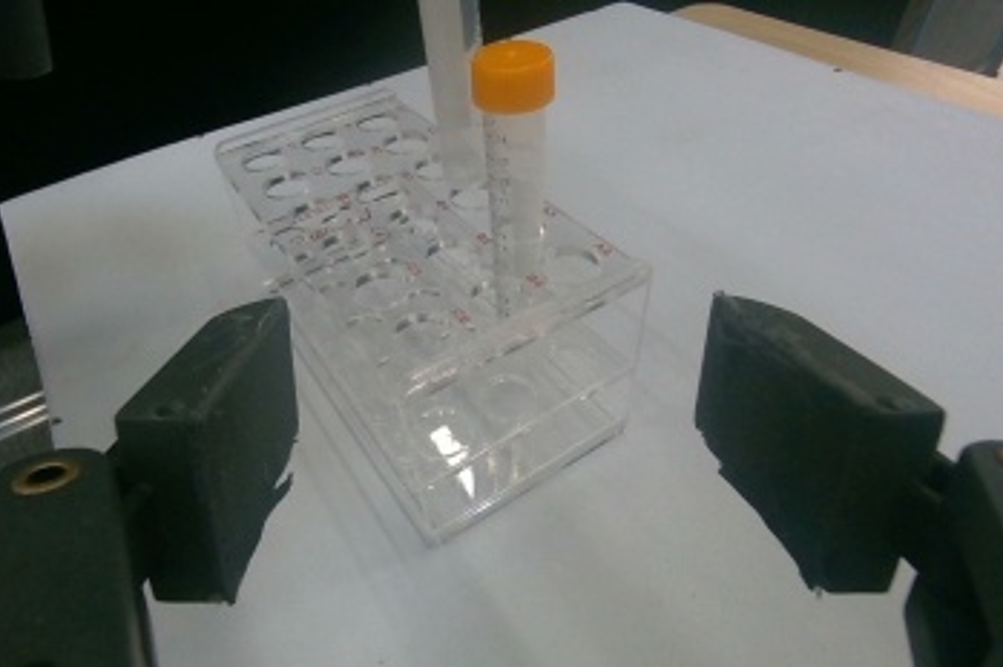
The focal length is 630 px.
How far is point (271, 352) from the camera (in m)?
0.090
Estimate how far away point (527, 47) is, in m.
0.156
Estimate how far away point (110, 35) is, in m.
0.899
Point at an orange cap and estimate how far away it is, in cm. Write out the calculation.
Location: (515, 64)
Edges: (472, 77), (553, 77)
Apparent span = 553 - 472 = 81 px
True span ≈ 2.0 cm
Distance = focal length · true span / apparent span = 630 · 2.0 / 81 = 15.6 cm
